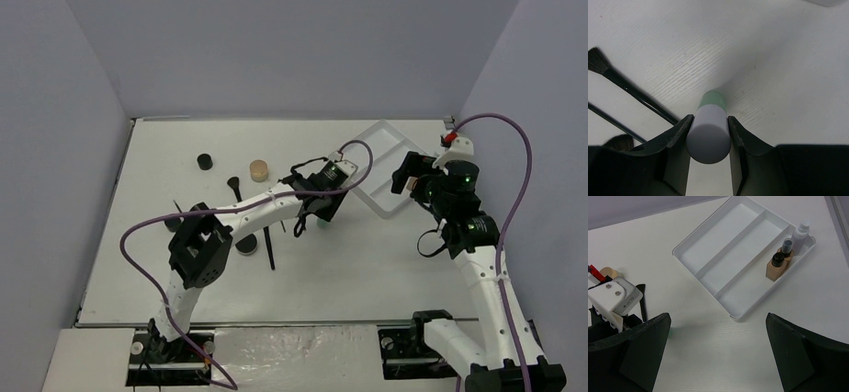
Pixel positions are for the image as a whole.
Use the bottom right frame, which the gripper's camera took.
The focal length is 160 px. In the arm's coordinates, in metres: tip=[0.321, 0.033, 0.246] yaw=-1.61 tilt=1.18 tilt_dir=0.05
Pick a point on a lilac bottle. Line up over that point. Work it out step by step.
Lilac bottle: at (800, 232)
Where the gripper would land: (741, 333)
Gap right in the image ≈ 0.138 m
Gap up in the image ≈ 0.192 m
Image right, in the arm's axes = (cos(yaw), sin(yaw)) = (cos(-1.61), sin(-1.61)) = (-0.039, -0.999)
Image up, in the arm's axes = (-sin(yaw), cos(yaw)) = (0.999, -0.039)
Move = gap right × image right + gap up × image up = 0.138 × (-0.039, -0.999) + 0.192 × (0.999, -0.039) = (0.186, -0.145) m
New position = tip + move = (0.321, 0.033) + (0.186, -0.145) = (0.507, -0.112) m
Length of the move = √(0.186² + (-0.145)²) = 0.236 m
Lined up to begin with (within 0.02 m)? 0.236 ≥ 0.02, so no
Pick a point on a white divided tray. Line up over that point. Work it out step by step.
White divided tray: at (675, 251)
Where the gripper would land: (741, 333)
Gap right in the image ≈ -0.170 m
Gap up in the image ≈ 0.229 m
Image right, in the arm's axes = (cos(yaw), sin(yaw)) = (cos(-1.61), sin(-1.61)) = (-0.039, -0.999)
Image up, in the arm's axes = (-sin(yaw), cos(yaw)) = (0.999, -0.039)
Move = gap right × image right + gap up × image up = -0.170 × (-0.039, -0.999) + 0.229 × (0.999, -0.039) = (0.235, 0.161) m
New position = tip + move = (0.321, 0.033) + (0.235, 0.161) = (0.556, 0.194) m
Length of the move = √(0.235² + 0.161²) = 0.285 m
Lined up to begin with (within 0.02 m)? 0.285 ≥ 0.02, so no
